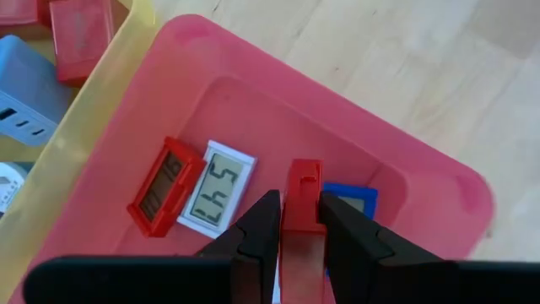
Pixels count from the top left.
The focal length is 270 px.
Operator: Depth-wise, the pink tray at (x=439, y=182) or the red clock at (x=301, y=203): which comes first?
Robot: red clock
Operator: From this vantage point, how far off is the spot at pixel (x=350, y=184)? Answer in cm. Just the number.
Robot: 19.5
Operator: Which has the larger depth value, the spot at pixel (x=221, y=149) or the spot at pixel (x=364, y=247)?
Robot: spot at pixel (x=221, y=149)
